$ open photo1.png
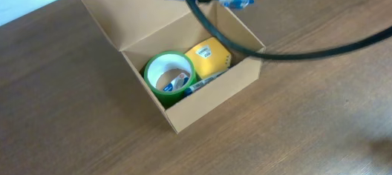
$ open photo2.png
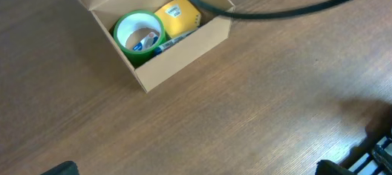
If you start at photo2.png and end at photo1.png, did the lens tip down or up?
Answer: Up.
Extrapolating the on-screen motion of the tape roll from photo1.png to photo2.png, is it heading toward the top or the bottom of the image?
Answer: The top.
